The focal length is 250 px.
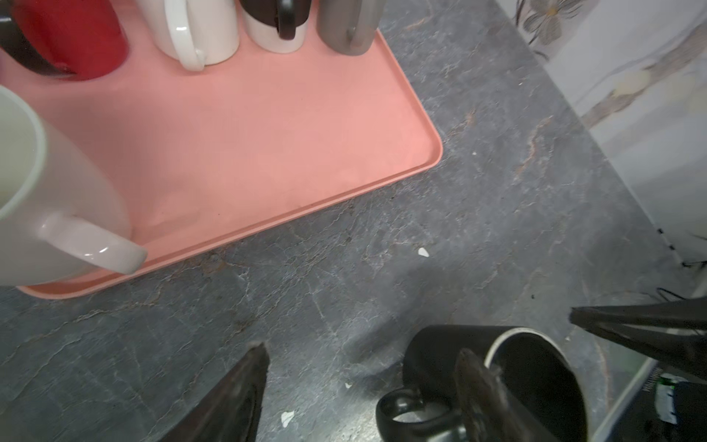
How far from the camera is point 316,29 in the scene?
322 millimetres

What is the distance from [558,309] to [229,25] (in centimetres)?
45.9

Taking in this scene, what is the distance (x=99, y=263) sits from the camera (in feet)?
0.37

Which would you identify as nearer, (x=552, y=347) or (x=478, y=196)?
(x=552, y=347)

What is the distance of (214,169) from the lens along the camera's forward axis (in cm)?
22.6

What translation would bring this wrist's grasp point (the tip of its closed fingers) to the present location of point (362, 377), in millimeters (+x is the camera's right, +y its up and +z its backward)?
(2, -75, -115)

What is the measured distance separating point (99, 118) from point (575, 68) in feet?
2.46

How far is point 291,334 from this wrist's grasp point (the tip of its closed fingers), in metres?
0.13

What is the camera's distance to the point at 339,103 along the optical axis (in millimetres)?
294

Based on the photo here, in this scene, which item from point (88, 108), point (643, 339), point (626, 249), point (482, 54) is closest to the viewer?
point (643, 339)

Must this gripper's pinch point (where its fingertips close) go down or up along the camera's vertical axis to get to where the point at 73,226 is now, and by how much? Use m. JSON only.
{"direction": "up", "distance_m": 0.047}

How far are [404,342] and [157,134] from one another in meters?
0.28

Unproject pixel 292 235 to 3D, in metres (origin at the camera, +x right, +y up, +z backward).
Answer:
(-0.065, -0.015, -0.230)

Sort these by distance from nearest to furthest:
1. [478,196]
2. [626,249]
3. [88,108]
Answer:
[88,108]
[478,196]
[626,249]

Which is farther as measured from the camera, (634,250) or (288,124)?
(634,250)

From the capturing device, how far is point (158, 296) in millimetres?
187

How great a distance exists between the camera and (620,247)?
36.2cm

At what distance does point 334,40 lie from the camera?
0.31 meters

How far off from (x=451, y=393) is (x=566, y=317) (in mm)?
227

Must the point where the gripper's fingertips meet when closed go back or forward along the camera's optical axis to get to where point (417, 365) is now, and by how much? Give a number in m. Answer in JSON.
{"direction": "forward", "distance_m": 0.105}

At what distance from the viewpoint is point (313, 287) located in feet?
0.72

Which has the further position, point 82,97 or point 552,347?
point 82,97

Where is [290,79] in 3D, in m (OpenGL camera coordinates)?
(-0.082, 0.150, -0.284)

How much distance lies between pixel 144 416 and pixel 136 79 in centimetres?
26.3

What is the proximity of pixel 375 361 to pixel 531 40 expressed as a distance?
0.70m

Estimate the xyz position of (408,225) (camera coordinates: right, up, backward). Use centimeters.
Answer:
(5.1, -0.7, -27.0)

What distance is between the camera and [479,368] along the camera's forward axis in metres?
0.08
